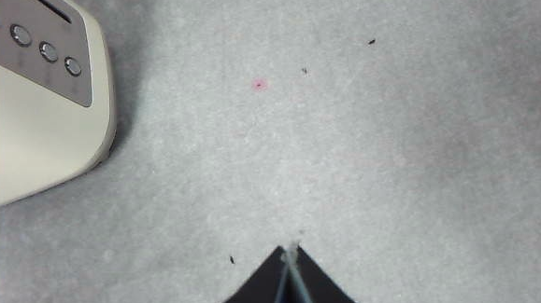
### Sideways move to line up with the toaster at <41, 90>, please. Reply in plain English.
Relative to the jaws, the side-to-side position of the toaster at <41, 90> is 6 inches to the left.

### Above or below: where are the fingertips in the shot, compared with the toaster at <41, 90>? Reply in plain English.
In the shot, the fingertips are below the toaster at <41, 90>.

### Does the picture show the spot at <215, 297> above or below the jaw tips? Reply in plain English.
In the picture, the spot at <215, 297> is below the jaw tips.

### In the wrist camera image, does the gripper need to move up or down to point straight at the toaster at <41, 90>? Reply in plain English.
In the wrist camera frame, the gripper points at the toaster at <41, 90> by going up.

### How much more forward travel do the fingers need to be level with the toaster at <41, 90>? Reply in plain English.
Along where the gripper points, the separation between its tips and the toaster at <41, 90> is 6 inches.

